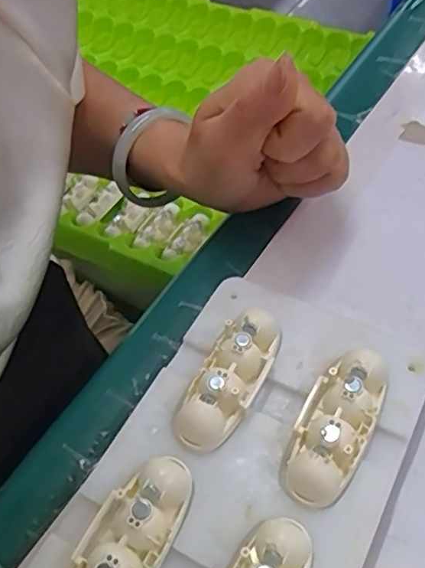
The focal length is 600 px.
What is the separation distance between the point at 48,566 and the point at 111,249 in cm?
34.1

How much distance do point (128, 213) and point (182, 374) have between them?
1.070 ft

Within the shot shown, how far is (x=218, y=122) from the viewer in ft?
0.832

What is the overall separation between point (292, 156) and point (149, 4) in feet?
2.043

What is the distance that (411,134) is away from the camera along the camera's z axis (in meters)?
0.356

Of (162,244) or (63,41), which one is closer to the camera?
(63,41)

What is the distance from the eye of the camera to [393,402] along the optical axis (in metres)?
0.229

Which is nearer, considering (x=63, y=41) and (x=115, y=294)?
(x=63, y=41)

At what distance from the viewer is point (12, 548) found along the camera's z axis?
0.227 meters

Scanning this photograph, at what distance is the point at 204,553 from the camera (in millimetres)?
202

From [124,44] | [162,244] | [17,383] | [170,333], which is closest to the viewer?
[170,333]

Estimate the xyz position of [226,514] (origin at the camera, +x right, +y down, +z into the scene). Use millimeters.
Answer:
(5, 81, 209)

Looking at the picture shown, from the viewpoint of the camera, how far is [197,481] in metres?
0.217

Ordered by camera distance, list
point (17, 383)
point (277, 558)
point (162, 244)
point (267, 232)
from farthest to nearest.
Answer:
point (162, 244), point (17, 383), point (267, 232), point (277, 558)

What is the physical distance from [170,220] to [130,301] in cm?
8.1

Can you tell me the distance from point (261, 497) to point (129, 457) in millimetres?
52

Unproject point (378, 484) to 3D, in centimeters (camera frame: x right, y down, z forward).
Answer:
(6.0, 7.2, 21.2)

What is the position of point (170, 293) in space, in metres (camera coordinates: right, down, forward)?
(-0.021, 0.005, 0.299)

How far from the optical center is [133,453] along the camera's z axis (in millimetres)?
227

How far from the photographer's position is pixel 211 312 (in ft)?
0.863

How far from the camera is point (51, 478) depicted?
0.797 feet

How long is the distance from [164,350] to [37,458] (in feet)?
0.233
